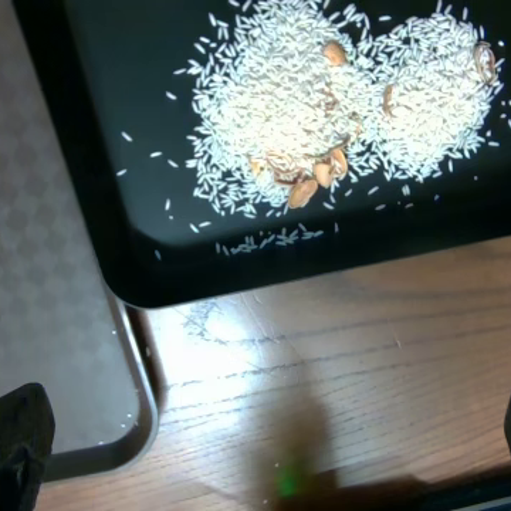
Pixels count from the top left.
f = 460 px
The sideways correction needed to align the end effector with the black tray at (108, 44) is 88 mm left.
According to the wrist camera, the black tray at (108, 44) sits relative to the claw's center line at 71 mm up.
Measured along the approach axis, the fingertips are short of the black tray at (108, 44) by 198 mm.
